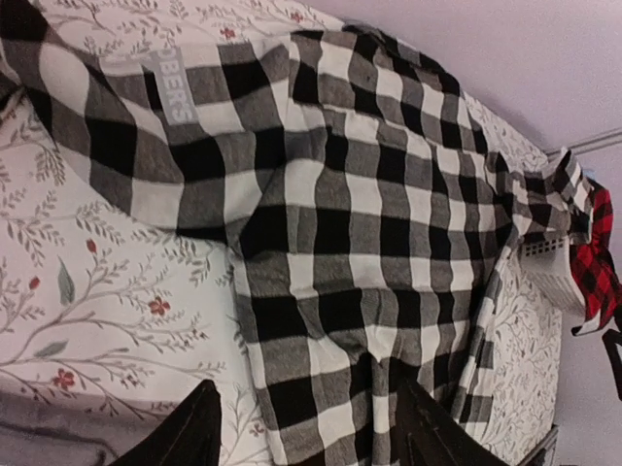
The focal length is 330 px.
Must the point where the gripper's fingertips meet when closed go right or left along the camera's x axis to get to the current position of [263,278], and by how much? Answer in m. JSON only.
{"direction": "left", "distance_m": 0.031}

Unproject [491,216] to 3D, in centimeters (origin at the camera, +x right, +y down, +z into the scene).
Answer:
(27.0, -1.7, 43.7)

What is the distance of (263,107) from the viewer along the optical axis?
10.53 inches

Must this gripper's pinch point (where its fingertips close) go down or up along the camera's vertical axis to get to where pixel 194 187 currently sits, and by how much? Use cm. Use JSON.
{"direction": "up", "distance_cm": 8.0}

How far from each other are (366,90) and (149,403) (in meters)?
0.36

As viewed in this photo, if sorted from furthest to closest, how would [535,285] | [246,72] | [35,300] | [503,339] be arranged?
[535,285]
[503,339]
[246,72]
[35,300]

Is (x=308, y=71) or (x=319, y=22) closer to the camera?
(x=308, y=71)

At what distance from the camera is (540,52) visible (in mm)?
372

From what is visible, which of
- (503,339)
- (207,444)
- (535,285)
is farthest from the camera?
(535,285)

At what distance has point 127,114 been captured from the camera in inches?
6.78

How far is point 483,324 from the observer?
13.97 inches

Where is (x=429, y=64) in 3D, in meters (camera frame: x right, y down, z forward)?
(0.165, -0.224, 0.394)

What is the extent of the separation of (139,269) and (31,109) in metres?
0.15

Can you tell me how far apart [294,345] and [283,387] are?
36 mm

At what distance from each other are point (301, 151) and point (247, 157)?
0.05 metres

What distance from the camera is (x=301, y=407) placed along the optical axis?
9.52 inches

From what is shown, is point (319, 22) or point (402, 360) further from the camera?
point (319, 22)

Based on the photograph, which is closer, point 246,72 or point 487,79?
point 246,72

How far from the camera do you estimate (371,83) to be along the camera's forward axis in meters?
0.34

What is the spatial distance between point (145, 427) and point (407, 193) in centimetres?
32.8

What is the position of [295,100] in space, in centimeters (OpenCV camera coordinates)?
(-1.1, -11.9, 29.3)

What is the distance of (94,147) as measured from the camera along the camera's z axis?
175 millimetres

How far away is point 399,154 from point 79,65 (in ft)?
1.02

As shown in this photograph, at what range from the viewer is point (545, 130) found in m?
0.61

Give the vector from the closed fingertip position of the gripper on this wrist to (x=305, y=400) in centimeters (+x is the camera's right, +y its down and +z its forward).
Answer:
(-0.2, 8.8, 15.2)

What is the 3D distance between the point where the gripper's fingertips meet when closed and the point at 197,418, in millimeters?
36

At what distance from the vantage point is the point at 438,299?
13.92 inches
